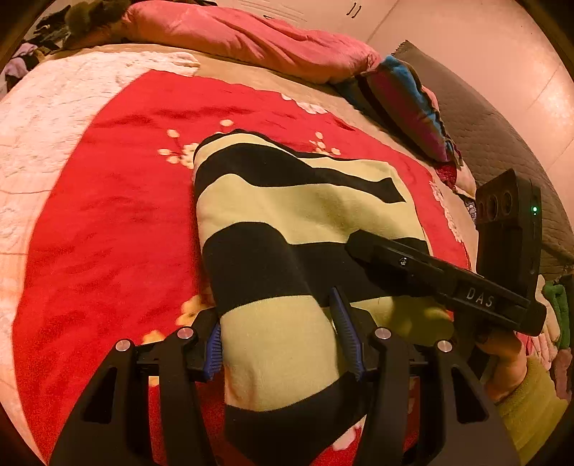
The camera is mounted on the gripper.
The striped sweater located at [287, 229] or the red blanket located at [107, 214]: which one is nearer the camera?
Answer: the striped sweater
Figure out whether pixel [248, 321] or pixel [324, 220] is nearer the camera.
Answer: pixel [248, 321]
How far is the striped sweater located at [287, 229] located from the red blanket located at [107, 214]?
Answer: 6.9 in
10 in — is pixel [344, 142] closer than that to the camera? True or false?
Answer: false
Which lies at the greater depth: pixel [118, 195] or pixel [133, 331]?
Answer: pixel [118, 195]
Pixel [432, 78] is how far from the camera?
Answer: 42.3 in
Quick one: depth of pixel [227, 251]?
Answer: 4.1 in
